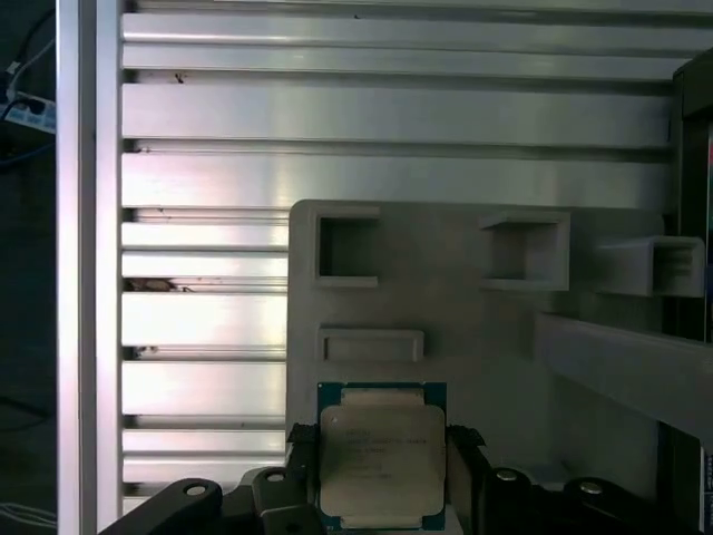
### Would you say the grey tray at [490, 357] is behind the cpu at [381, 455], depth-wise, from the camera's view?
yes

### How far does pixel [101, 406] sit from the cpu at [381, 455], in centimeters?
Measured point to point, the cpu at [381, 455] and pixel [101, 406] are 19.1 centimeters apart.

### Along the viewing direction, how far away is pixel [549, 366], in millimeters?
From the viewpoint of this photo, pixel [549, 366] is 242 millimeters away.

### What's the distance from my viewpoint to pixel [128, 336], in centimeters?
The distance from the camera to pixel [128, 336] is 25.3 centimeters.

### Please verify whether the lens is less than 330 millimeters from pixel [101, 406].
yes

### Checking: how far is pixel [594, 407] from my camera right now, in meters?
The depth of pixel [594, 407] is 0.254 meters.

